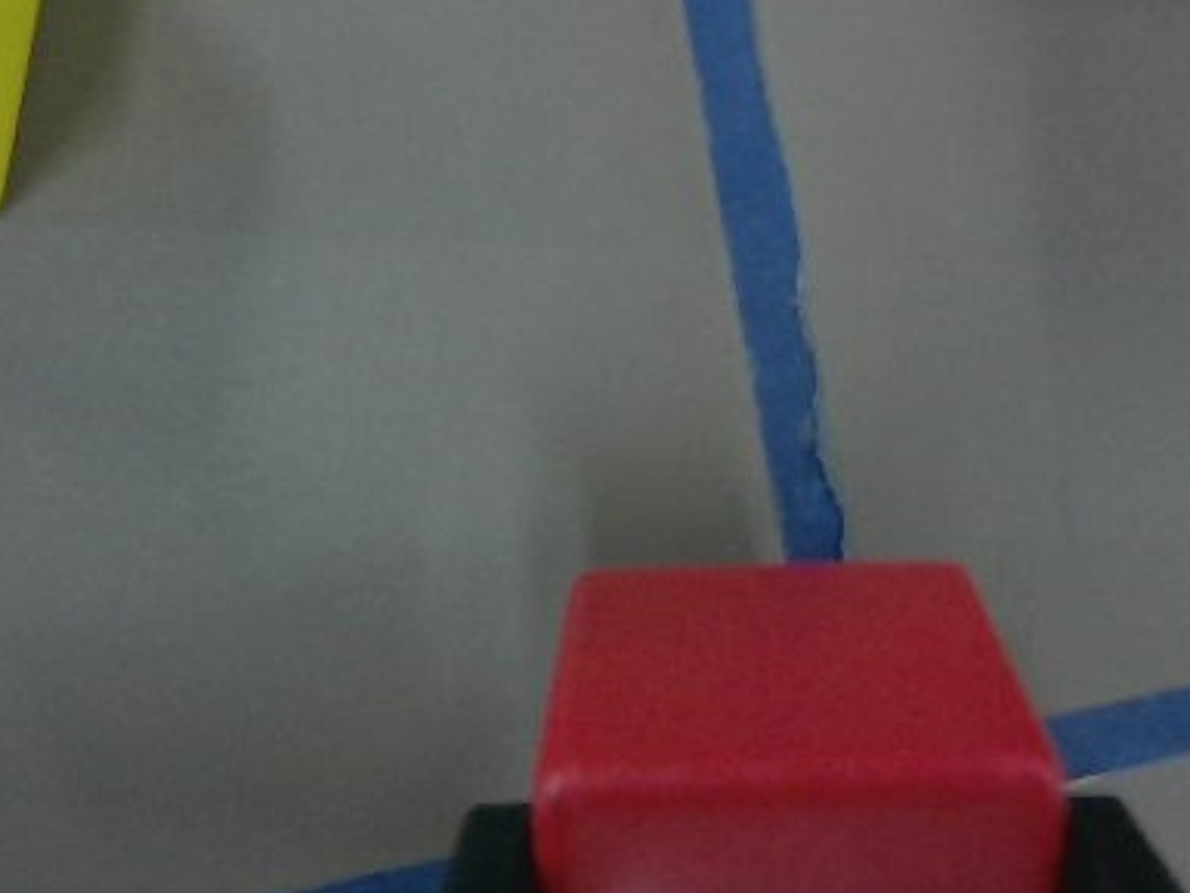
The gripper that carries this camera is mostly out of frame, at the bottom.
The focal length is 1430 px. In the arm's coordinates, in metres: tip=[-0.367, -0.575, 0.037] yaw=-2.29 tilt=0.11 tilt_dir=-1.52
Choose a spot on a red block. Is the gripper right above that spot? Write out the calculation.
Red block: pixel (799, 823)
Where the gripper would land: (790, 877)
Gap right in the image ~ -0.003 m
Gap up in the image ~ 0.016 m
Image right, in the arm's axes = (cos(yaw), sin(yaw)) = (cos(-2.29), sin(-2.29)) = (-0.659, -0.752)
Image up, in the arm's axes = (-sin(yaw), cos(yaw)) = (0.752, -0.659)
Move = gap right * image right + gap up * image up = -0.003 * (-0.659, -0.752) + 0.016 * (0.752, -0.659) = (0.014, -0.008) m
Target = tip + move = (-0.367, -0.575) + (0.014, -0.008) = (-0.353, -0.583) m
Distance to move = sqrt(0.014**2 + (-0.008)**2) = 0.016 m
Lined up (within 0.02 m)? 0.016 < 0.02, so yes
